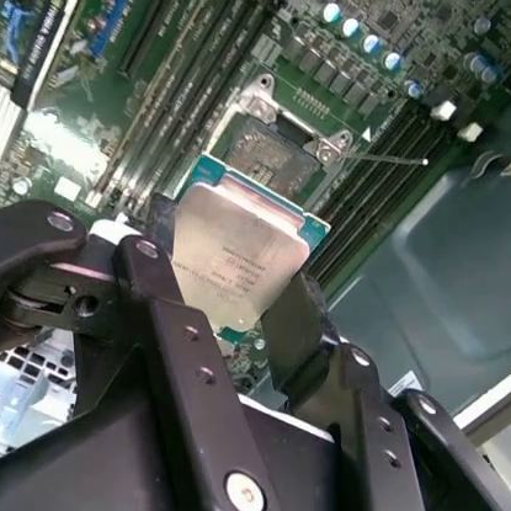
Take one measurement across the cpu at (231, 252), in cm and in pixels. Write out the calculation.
True size ≈ 4.0 cm
Edges: (173, 216), (284, 285)
Size in the image = √((284 - 173)² + (285 - 216)²) = 131 px
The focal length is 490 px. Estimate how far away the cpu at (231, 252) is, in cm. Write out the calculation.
Depth = focal length · true size / size in the image = 490 · 4.0 / 131 = 15.0 cm
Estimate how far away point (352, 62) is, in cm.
25.8
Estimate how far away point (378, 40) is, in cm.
25.2
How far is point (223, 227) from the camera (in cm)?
14.2
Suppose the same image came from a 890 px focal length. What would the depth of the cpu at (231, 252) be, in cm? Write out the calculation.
Depth = focal length · true size / size in the image = 890 · 4.0 / 131 = 27.2 cm
